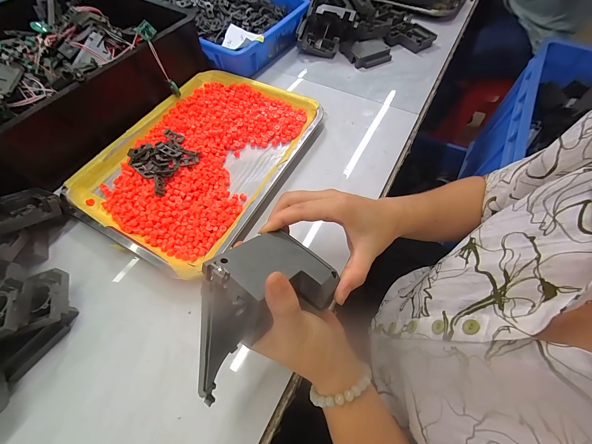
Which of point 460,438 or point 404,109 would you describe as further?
point 404,109

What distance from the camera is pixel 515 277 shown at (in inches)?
8.06

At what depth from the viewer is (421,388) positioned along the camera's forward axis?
0.213 m

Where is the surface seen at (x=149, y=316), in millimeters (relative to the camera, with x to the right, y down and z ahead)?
(-167, 108, 300)

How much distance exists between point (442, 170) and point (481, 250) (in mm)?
932

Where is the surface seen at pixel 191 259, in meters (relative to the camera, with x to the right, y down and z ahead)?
(-0.128, 0.046, 0.324)

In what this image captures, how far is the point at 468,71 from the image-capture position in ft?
3.274

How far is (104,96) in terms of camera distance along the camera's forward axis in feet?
1.293

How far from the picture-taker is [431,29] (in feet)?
1.886

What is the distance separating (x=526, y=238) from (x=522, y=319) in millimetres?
67

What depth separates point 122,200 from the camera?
1.188ft

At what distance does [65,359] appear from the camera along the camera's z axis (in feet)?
0.912

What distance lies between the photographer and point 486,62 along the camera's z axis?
3.101 feet

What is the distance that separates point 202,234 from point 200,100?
0.268m

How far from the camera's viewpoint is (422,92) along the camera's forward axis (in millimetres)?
497

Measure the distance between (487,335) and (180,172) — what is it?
0.389 meters

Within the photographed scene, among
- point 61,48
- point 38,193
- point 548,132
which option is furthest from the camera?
point 548,132

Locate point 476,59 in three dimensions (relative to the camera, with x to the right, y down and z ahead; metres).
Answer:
(0.630, -0.569, 0.921)

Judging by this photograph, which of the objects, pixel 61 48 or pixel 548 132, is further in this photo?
pixel 548 132

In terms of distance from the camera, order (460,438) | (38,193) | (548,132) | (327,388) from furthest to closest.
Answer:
(548,132) > (38,193) > (327,388) > (460,438)

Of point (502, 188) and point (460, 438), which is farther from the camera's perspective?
point (502, 188)

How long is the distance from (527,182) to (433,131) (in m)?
1.349

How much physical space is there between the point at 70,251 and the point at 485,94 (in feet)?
5.003
